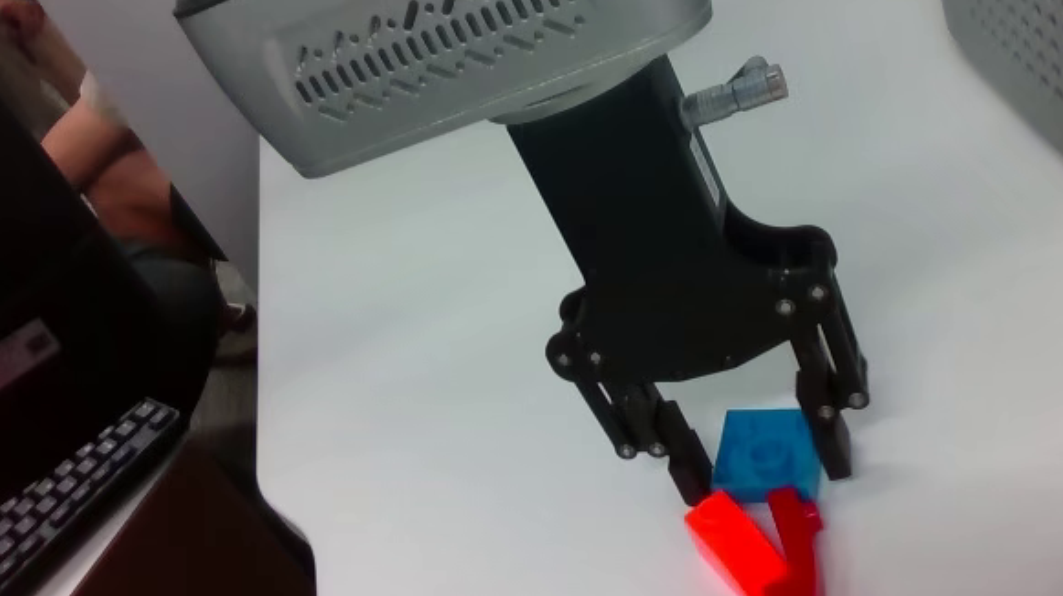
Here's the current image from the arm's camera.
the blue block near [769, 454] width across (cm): 3.2
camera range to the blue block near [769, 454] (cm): 35.9
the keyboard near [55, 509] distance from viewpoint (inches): 31.1
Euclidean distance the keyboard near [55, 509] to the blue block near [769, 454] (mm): 620
